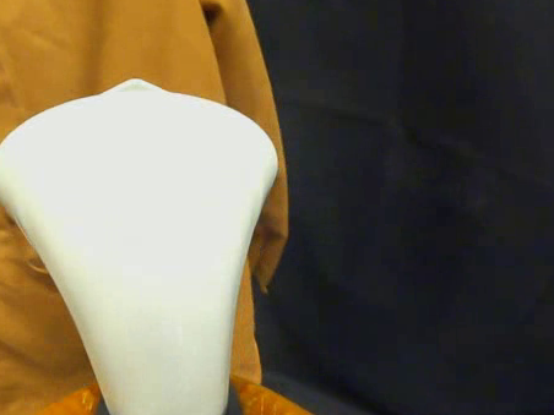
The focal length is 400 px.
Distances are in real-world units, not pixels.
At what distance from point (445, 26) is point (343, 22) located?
6.77 inches

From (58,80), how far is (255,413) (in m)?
0.205

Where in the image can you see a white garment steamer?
(145, 246)

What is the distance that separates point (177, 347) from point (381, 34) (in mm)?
608

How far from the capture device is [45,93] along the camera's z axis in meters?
0.181

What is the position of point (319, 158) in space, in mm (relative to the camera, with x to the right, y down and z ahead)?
(78, -99, 715)

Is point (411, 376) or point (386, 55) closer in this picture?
point (386, 55)

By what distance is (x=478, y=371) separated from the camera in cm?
67.4

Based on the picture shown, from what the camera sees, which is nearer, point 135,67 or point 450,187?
point 135,67

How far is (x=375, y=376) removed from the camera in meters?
0.825

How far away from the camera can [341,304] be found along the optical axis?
81.2 centimetres

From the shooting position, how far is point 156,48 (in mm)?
212

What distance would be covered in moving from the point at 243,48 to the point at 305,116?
1.436ft

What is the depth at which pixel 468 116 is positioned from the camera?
1.766 feet

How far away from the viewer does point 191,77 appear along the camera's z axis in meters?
0.230

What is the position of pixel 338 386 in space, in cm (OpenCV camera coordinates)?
(18.0, 49.8, 90.1)

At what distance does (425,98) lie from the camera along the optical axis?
565mm

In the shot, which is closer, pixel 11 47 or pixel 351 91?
pixel 11 47
